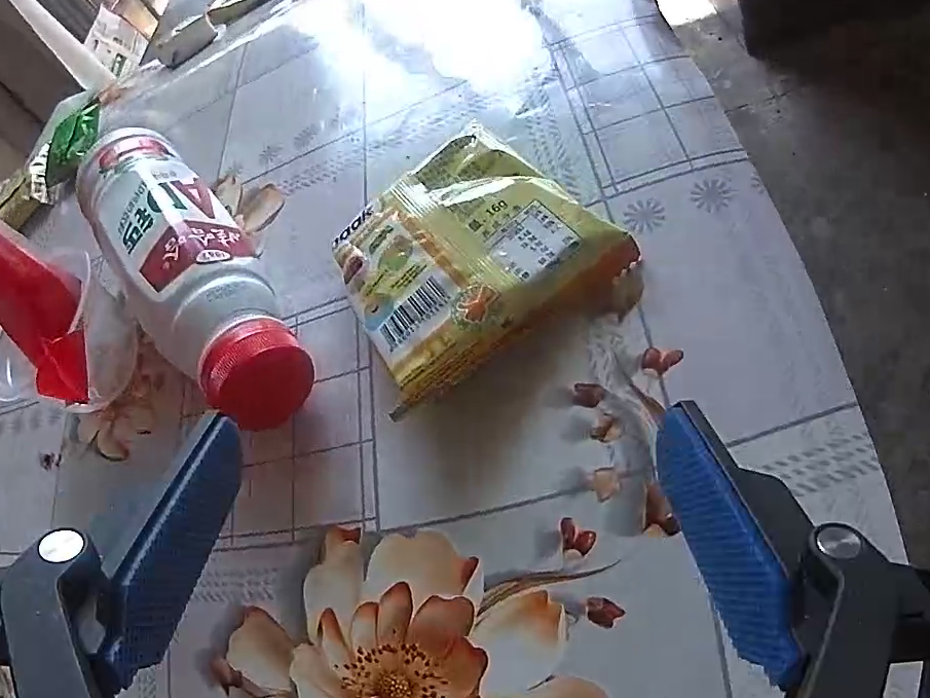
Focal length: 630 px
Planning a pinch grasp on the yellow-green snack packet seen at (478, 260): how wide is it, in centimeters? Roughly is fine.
9 cm
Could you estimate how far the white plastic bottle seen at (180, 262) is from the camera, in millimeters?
228 mm
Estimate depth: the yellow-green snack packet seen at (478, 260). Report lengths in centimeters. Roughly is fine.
21 cm
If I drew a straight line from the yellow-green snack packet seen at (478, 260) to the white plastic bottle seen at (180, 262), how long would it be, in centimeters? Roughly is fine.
11 cm
